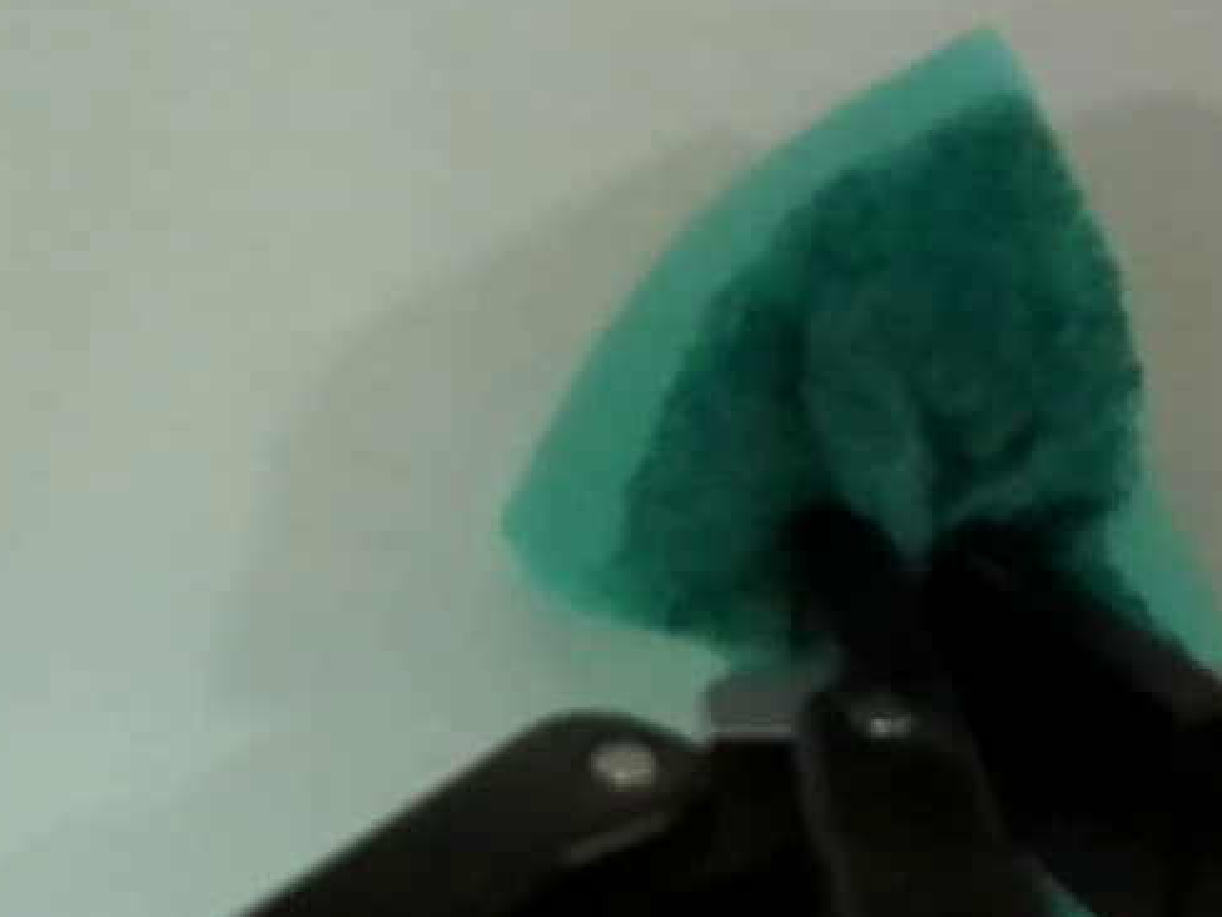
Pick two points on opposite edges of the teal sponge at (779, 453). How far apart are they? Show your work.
Real span: about 6.1 cm
Opposite edges: (510, 542), (1136, 336)
Span in pixels = sqrt((1136 - 510)^2 + (542 - 336)^2) = 659 px
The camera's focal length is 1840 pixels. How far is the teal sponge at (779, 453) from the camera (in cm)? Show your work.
Distance = focal length * real span / span in pixels = 1840 * 6.1 / 659 = 17.0 cm
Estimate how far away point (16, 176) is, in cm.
17.3
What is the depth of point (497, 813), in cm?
11.4
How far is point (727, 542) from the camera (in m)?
0.173
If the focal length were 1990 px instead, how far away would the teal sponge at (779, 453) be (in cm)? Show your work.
Distance = focal length * real span / span in pixels = 1990 * 6.1 / 659 = 18.4 cm
